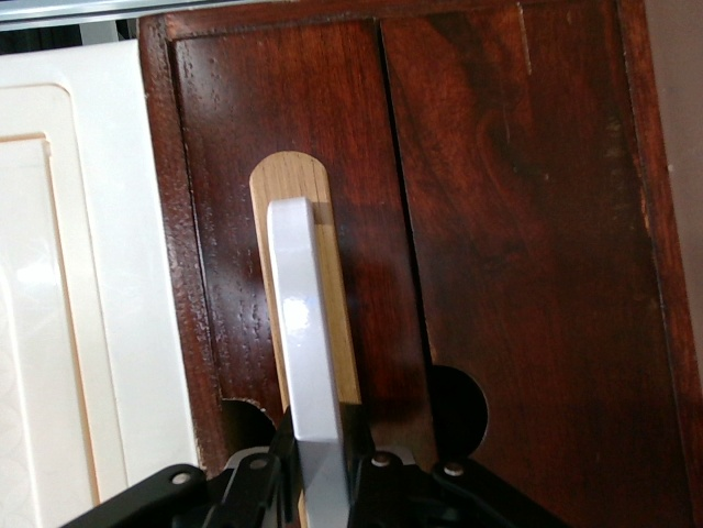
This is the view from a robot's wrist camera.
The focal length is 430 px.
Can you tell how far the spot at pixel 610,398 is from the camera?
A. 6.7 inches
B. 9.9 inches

A

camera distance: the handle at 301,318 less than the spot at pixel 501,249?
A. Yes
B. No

A

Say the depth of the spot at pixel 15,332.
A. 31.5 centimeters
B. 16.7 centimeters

B

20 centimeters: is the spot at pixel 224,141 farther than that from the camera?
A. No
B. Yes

A

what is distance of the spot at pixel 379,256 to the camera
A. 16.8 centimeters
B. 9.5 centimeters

A

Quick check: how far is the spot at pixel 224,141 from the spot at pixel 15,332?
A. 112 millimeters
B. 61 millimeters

A

